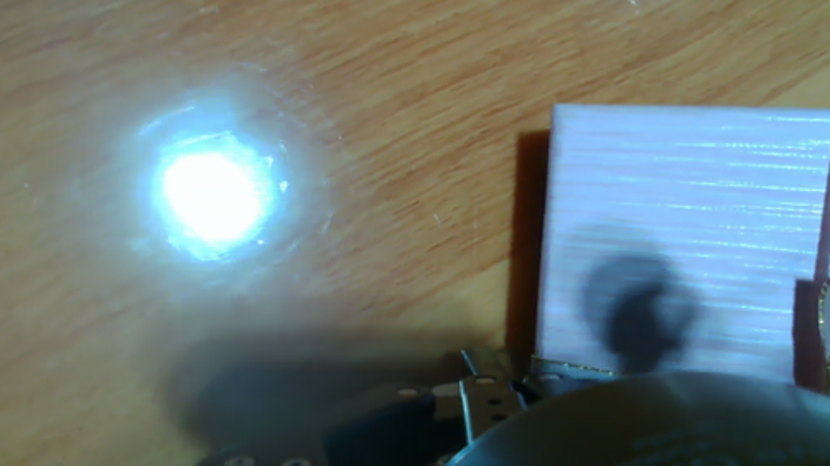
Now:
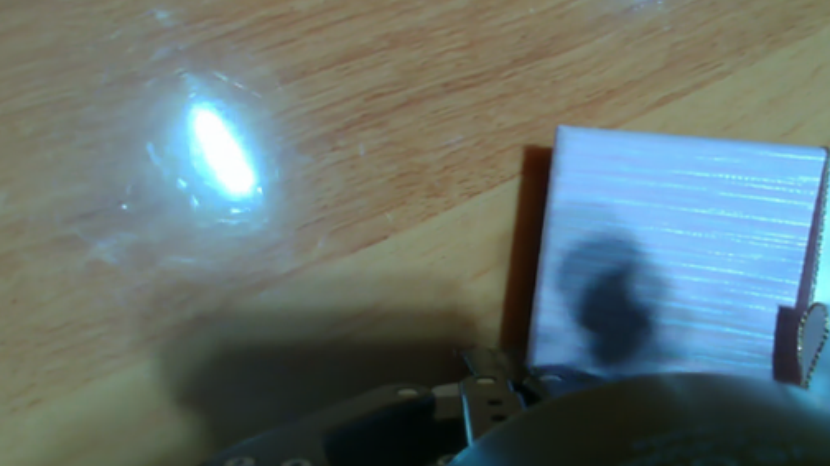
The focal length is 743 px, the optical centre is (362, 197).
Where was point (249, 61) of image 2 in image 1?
[370, 89]
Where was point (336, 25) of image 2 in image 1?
[451, 46]
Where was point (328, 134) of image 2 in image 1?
[451, 155]
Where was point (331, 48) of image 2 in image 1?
[448, 69]
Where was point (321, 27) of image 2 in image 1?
[436, 49]
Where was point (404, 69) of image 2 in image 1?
[520, 85]
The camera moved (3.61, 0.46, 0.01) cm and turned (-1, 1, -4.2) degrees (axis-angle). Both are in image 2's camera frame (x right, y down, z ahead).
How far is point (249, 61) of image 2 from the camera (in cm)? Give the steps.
Same point in image 1: (370, 89)
Lens distortion: small
With the camera's turn undone = (370, 89) rotated by (1, -1, 4.2) degrees = (365, 76)
Disparity in x = 365 - 249 = 116 px
Pixels from centre = 365 - 362 = 3 px
Depth = (focal length × move right - pixels from centre × move ahead) / disparity = (743 × 3.61 - 3 × 0.01) / 116 = (2682.23 - 0.03) / 116 = 2682.2 / 116 = 23.1 cm
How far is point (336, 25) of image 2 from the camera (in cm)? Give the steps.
Same point in image 1: (451, 46)
Lens distortion: small
With the camera's turn undone = (451, 46) rotated by (1, -1, 4.2) degrees = (449, 39)
Disparity in x = 449 - 336 = 113 px
Pixels from centre = 449 - 362 = 87 px
Depth = (focal length × move right - pixels from centre × move ahead) / disparity = (743 × 3.61 - 87 × 0.01) / 113 = (2682.23 - 0.87) / 113 = 2681.36 / 113 = 23.7 cm
